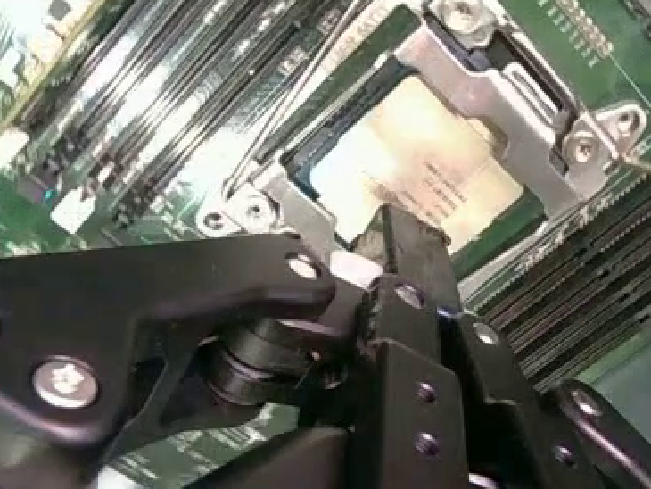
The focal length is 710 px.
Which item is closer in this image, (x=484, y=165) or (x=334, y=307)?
(x=334, y=307)

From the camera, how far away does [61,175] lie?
0.176m

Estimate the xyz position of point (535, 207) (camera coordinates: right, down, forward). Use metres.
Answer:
(0.057, -0.010, 0.189)

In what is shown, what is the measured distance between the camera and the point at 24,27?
17.3 cm

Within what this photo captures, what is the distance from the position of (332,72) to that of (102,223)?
69 mm

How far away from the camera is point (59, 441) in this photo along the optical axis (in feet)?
0.212

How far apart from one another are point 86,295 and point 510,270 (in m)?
0.140

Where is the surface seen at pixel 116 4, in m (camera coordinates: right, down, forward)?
(-0.048, -0.055, 0.167)

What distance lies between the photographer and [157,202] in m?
0.193

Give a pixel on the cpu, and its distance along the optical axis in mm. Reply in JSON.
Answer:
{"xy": [430, 172], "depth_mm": 178}

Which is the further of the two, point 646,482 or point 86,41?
point 86,41

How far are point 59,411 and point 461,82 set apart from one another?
121mm

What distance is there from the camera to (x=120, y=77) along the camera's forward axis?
0.576ft

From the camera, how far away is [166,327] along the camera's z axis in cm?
9.0

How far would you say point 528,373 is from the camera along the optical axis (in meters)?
0.214

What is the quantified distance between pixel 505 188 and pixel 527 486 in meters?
0.105

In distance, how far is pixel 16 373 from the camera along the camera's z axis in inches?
2.65

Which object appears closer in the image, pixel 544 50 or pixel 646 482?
pixel 646 482
